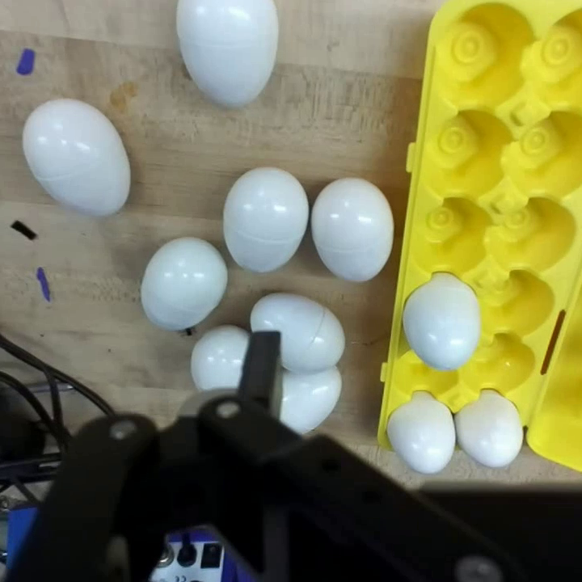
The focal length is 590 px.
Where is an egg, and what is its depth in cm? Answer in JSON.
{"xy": [74, 152], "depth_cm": 28.2}
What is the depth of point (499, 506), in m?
0.092
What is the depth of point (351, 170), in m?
0.335
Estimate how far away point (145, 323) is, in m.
0.389
